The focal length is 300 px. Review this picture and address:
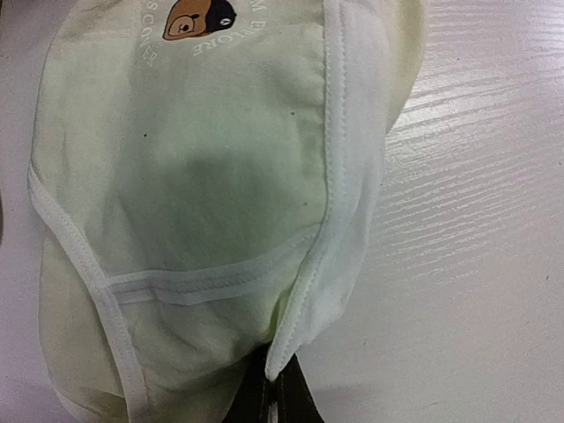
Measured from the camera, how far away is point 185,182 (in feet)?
0.241

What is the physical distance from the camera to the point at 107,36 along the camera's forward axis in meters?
0.078

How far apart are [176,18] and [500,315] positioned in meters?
0.147

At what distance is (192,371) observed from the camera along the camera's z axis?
85mm

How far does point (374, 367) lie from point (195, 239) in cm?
7.4

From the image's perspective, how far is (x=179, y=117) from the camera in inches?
2.82

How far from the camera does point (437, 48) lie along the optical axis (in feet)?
0.250

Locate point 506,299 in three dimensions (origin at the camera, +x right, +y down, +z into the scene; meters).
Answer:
(0.082, 0.033, 0.081)

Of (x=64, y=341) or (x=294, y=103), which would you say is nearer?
(x=294, y=103)

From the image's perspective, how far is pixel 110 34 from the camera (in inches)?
3.09

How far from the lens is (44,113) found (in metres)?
0.078

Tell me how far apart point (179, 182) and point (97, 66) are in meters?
0.051

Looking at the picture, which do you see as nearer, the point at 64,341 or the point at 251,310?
the point at 251,310

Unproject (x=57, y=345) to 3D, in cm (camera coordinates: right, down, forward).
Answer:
(-9.6, 6.2, 10.0)

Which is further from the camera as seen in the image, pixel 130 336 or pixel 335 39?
pixel 130 336

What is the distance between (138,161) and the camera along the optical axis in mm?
76

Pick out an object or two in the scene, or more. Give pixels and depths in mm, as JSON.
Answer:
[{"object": "cream underwear", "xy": [204, 176], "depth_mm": 72}]

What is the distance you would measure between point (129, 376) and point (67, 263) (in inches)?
1.90
